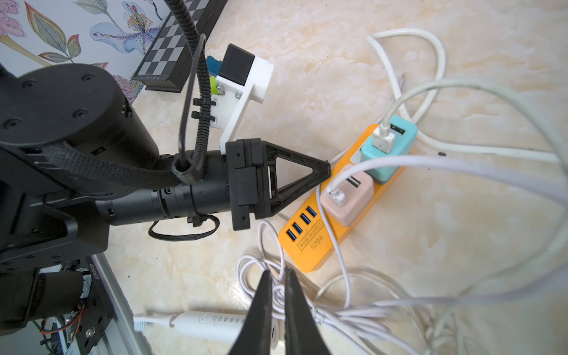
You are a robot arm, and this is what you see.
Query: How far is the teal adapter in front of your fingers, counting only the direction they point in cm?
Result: 8.9
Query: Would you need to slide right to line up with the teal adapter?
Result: yes
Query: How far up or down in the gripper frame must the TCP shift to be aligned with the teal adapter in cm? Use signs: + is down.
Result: -4.5
